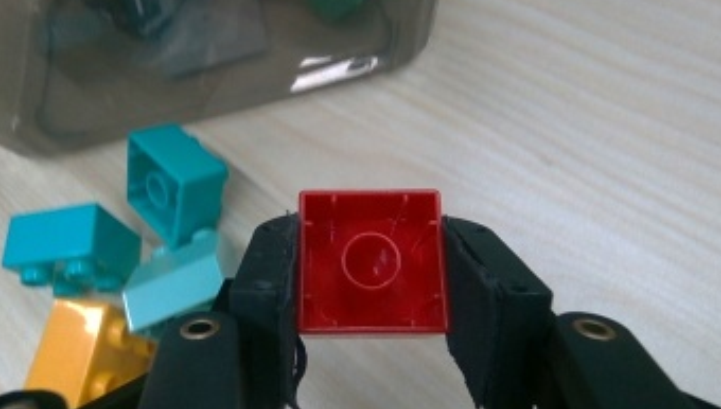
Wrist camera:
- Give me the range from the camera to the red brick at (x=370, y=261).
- 105 mm.
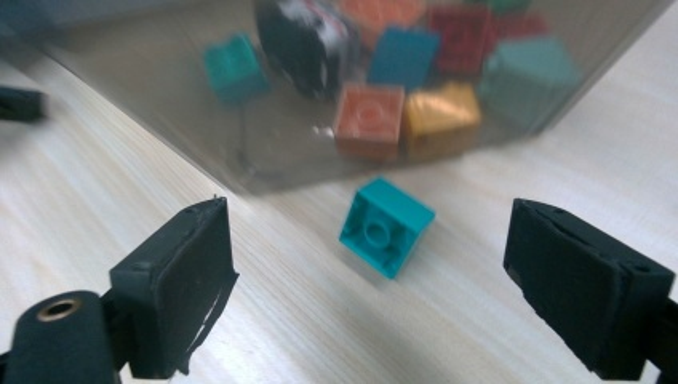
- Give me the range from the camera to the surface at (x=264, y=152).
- 149 mm.
